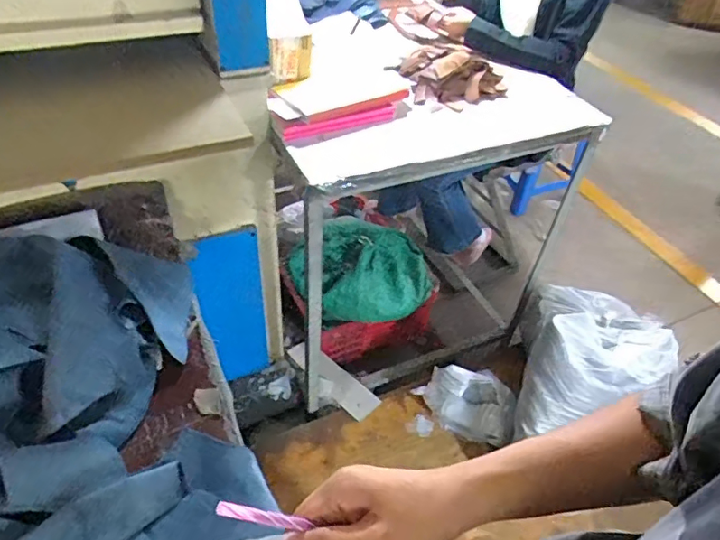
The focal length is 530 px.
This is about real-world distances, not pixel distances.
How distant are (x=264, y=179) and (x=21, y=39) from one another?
1.629 ft

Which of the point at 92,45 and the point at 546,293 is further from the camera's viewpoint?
the point at 546,293

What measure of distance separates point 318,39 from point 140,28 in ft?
1.917

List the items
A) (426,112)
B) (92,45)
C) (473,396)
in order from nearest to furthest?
(92,45)
(426,112)
(473,396)

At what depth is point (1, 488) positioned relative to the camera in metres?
0.664

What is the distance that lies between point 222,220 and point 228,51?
0.379 meters

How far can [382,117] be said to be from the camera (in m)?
1.124

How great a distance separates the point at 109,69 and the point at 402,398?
1.082 meters

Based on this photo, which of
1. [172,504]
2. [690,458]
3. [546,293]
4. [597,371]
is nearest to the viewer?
[690,458]

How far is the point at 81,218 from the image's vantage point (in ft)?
3.172

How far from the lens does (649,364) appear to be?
111.4cm

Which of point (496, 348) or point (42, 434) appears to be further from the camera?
point (496, 348)

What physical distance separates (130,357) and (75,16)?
566mm

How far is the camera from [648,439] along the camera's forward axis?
38.7cm

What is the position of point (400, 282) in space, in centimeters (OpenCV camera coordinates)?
(12.7, 3.8, 166.3)

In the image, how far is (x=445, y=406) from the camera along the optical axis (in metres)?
1.412

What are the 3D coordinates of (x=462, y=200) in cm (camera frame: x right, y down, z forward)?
(37.7, -25.3, 194.9)

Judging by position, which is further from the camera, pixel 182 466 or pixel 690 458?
pixel 182 466

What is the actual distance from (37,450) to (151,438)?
151 mm

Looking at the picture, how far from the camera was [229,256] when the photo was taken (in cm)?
127.8

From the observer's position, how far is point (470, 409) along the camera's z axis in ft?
4.597

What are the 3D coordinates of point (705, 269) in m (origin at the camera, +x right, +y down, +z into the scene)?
(1.493, -0.002, 2.316)

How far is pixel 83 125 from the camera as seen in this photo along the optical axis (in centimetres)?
95.9
